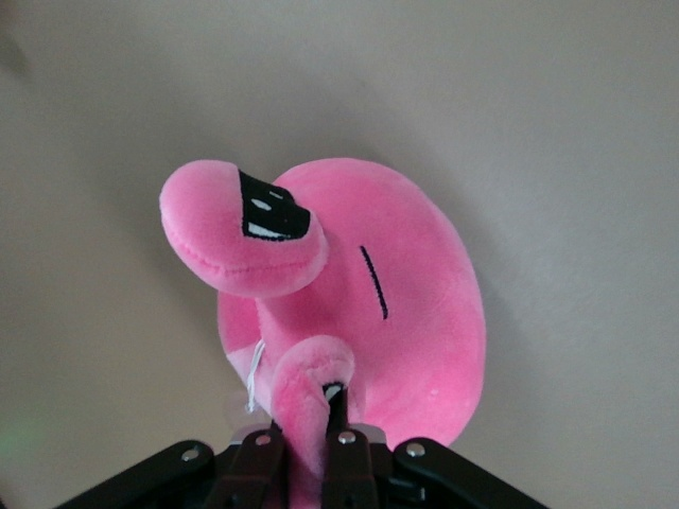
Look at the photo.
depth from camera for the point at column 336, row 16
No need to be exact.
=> 338mm
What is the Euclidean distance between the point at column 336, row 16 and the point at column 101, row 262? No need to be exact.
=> 333mm
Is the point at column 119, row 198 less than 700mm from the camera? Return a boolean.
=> True
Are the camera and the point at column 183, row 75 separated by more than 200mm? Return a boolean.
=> True
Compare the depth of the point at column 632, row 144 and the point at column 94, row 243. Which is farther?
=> The point at column 94, row 243
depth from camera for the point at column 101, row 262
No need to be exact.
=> 426mm
